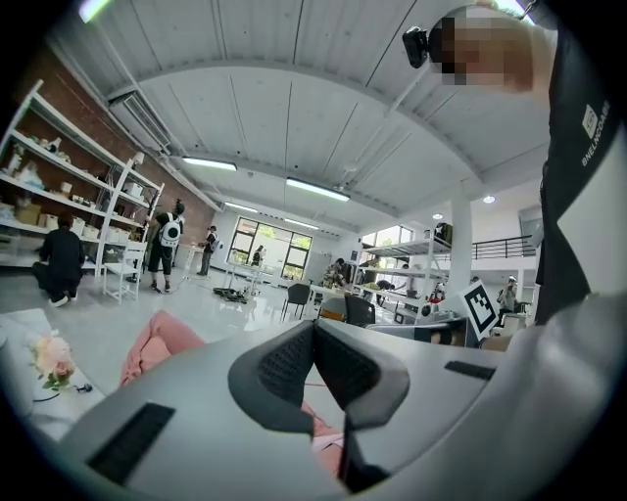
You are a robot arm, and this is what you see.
Between the spot at (237, 126) and the spot at (313, 212), the one that lies farther from the camera is the spot at (313, 212).
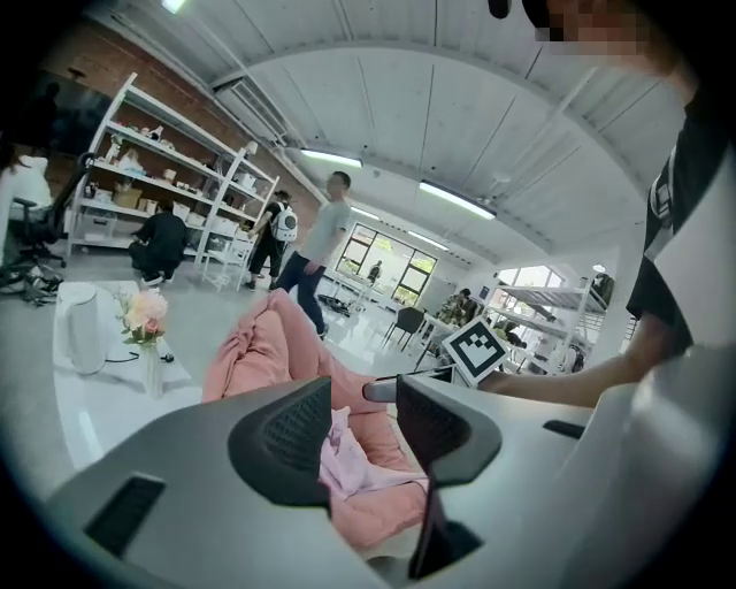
Between the spot at (355, 246) and the spot at (338, 313), the one that lies farther from the camera is the spot at (355, 246).
